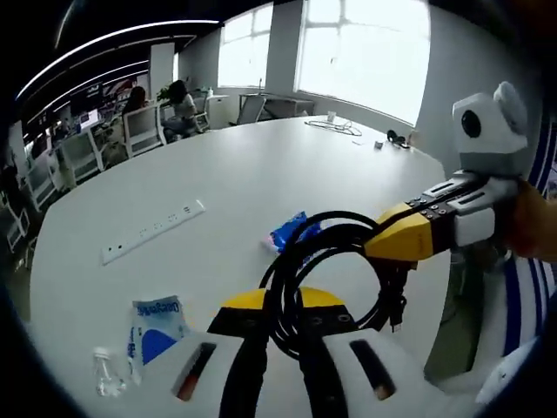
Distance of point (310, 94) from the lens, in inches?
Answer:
The estimated depth of point (310, 94) from the camera is 85.8 in.
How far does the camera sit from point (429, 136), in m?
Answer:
Point (429, 136) sits 1.372 m from the camera.
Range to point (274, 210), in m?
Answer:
Relative to the camera, point (274, 210) sits at a depth of 0.441 m.
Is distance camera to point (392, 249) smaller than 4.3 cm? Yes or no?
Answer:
No.
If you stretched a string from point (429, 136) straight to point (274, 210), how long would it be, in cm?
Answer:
The estimated distance from point (274, 210) to point (429, 136) is 196.9 cm.
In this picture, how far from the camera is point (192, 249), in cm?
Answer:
The range from the camera to point (192, 249) is 32.5 cm.
